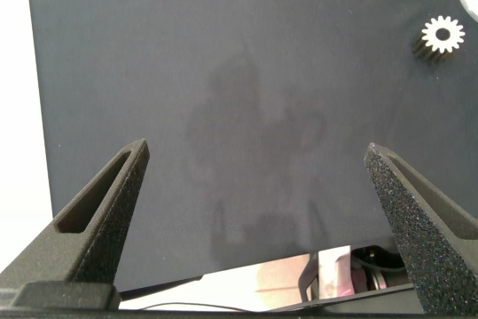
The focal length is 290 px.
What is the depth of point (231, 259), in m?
0.324
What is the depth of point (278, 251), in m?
0.319
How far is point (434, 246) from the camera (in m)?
0.080
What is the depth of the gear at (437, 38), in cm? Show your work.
Real size ≈ 4.0 cm
Opposite edges: (422, 31), (458, 48)
Size in the image = sqrt((458 - 422)^2 + (48 - 31)^2) = 40 px
Distance = focal length * real size / size in the image = 290 * 4.0 / 40 = 29.0 cm
